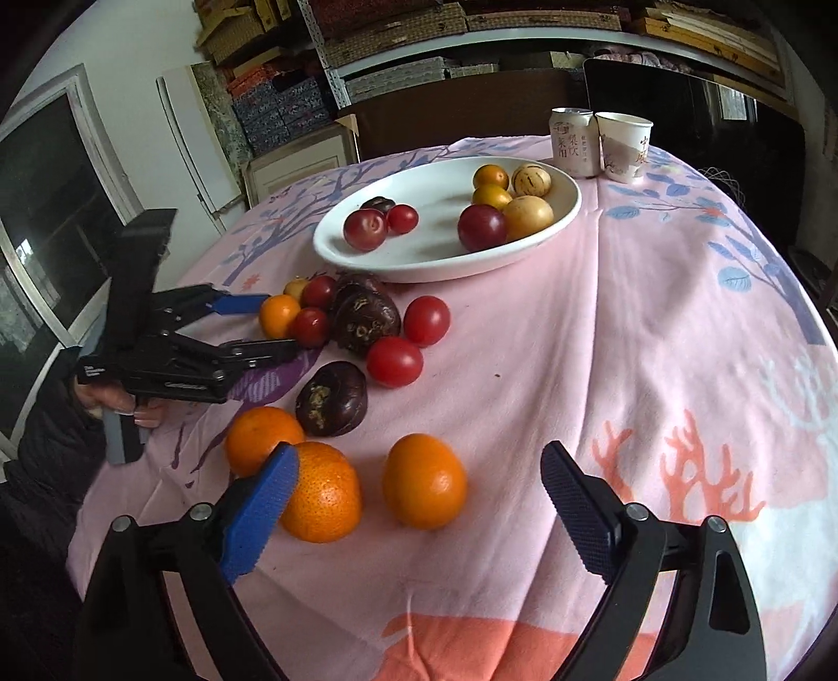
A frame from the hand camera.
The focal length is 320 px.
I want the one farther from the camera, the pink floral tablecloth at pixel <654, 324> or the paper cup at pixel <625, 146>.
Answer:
That's the paper cup.
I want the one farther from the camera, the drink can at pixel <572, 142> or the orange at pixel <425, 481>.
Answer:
That's the drink can.
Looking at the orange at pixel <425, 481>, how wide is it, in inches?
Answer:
My estimate is 1.4 inches.
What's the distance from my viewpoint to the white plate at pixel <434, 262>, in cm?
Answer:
Estimated at 19.7 centimetres.
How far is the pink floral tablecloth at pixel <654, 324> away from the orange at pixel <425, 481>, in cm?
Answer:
16.3 centimetres
